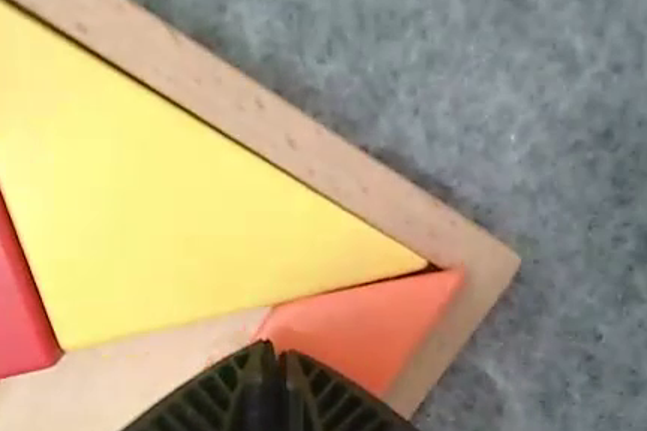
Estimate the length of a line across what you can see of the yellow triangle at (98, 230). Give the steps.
Real span ≈ 4.4 cm
Endpoints: (48, 313), (176, 106)
Apparent span = √((176 − 48)² + (313 − 106)²) = 243 px
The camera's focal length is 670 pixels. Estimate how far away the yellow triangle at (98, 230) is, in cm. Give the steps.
Distance = focal length × real span / apparent span = 670 × 4.4 / 243 = 12.1 cm
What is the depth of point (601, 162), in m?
0.128
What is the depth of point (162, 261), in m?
0.119
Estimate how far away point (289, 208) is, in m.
0.117
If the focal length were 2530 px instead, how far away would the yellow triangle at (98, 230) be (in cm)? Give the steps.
Distance = focal length × real span / apparent span = 2530 × 4.4 / 243 = 45.8 cm
